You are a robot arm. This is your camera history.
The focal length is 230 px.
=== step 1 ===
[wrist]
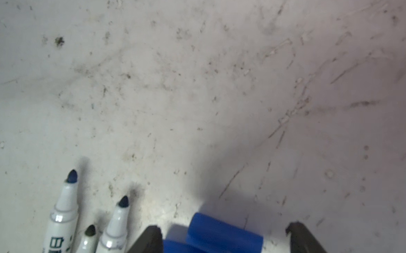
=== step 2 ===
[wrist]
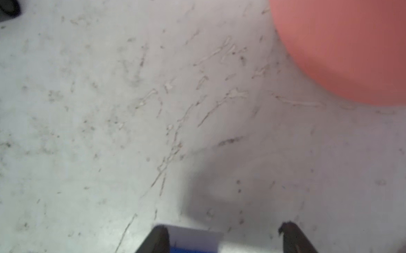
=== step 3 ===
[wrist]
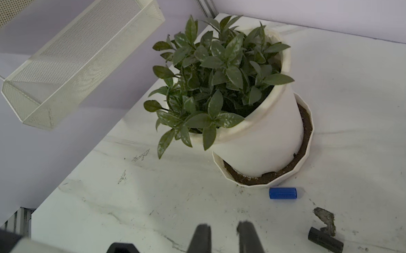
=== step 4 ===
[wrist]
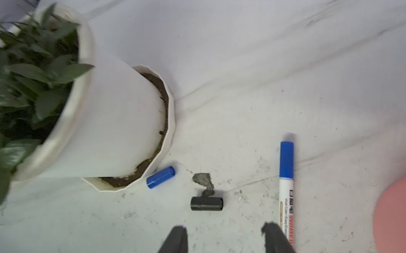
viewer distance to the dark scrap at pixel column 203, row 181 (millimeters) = 279
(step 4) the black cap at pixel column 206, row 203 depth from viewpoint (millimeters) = 260
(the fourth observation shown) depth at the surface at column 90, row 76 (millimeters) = 193
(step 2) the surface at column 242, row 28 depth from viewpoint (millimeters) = 97
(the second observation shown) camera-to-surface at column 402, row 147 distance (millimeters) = 90
